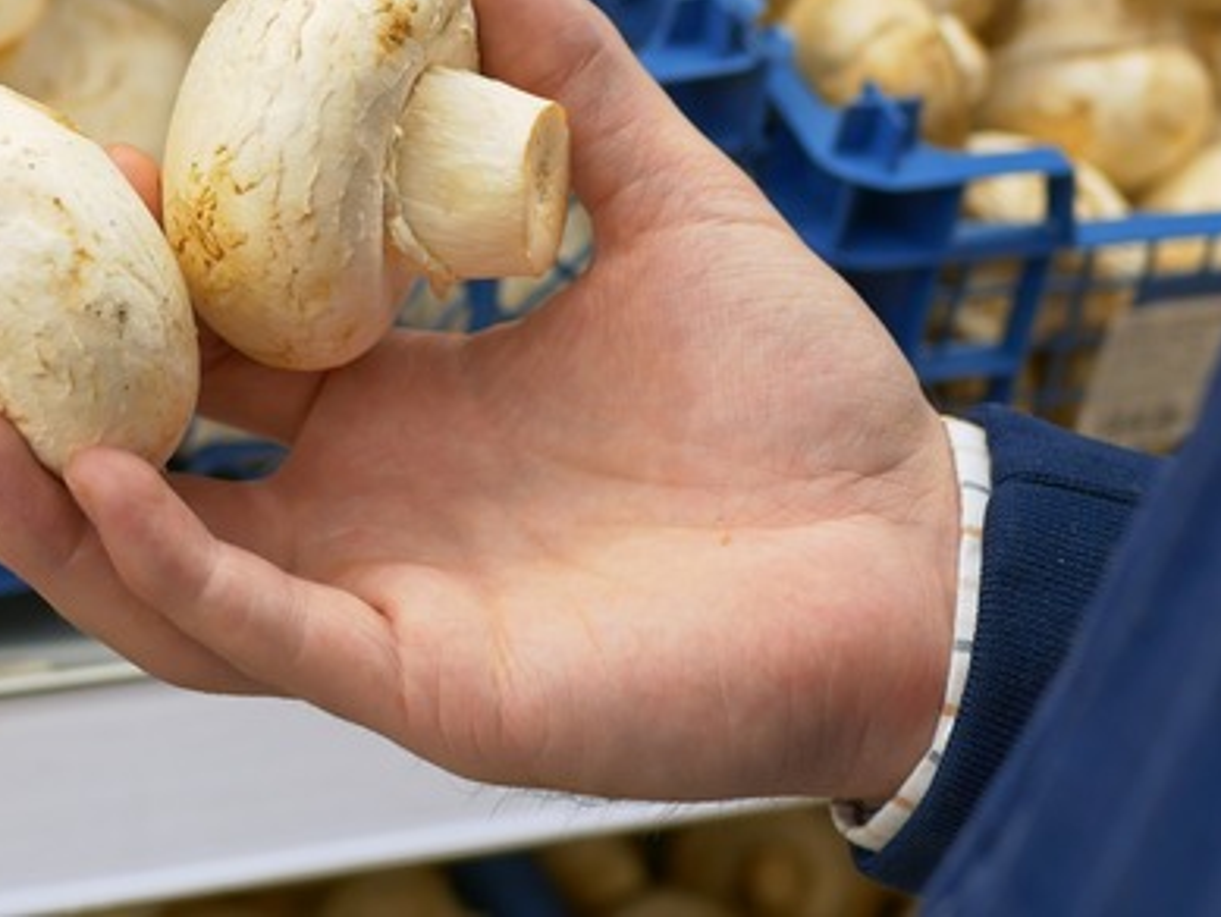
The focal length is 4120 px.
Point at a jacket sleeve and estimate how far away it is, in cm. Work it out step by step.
Position in the image: (1021, 607)
Edges: (908, 890), (1084, 438)
Apparent size = √((1084 − 908)² + (890 − 438)²) = 485 px
True size ≈ 8.2 cm
Distance = focal length × true size ÷ apparent size = 4120 × 8.2 ÷ 485 = 69.7 cm
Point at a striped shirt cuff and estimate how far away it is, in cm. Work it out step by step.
Position in the image: (962, 645)
Edges: (877, 849), (980, 428)
Apparent size = √((980 − 877)² + (849 − 428)²) = 433 px
True size ≈ 7.4 cm
Distance = focal length × true size ÷ apparent size = 4120 × 7.4 ÷ 433 = 70.4 cm
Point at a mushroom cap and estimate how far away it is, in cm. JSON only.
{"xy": [312, 133], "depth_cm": 68.3}
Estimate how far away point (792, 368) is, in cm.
70.5
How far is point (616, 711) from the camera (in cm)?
65.7
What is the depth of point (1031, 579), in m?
0.693
